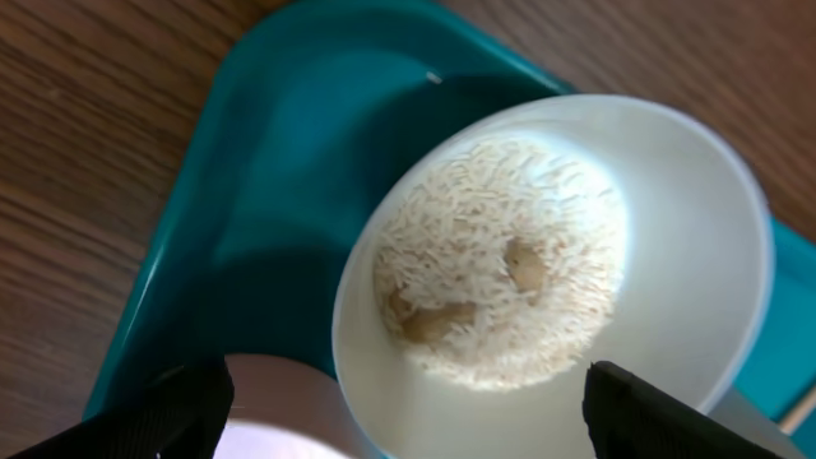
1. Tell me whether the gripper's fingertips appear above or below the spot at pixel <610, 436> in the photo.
Above
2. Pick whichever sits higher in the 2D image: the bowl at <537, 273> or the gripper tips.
The bowl at <537, 273>
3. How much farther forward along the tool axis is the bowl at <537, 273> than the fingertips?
52 mm
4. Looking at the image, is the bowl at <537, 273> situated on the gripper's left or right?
Right
